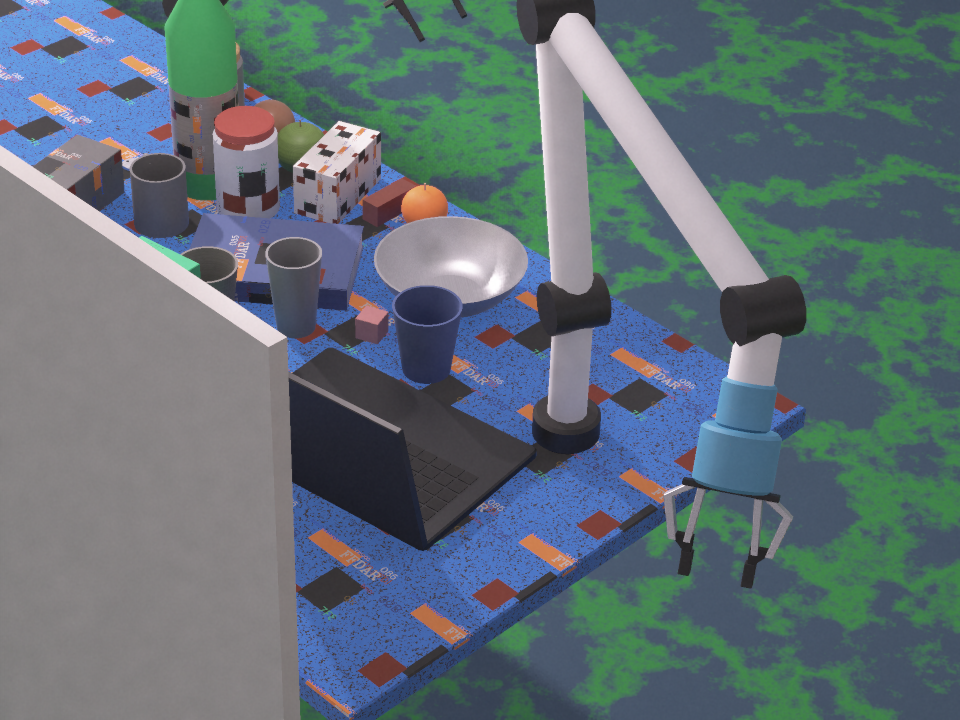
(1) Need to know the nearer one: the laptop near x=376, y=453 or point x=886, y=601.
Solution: the laptop near x=376, y=453
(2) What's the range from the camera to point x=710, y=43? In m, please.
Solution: 4.75 meters
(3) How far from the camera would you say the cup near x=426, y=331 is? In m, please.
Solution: 2.51 meters
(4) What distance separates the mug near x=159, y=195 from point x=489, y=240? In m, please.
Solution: 0.42 meters
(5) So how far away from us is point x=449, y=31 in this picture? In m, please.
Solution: 4.76 meters
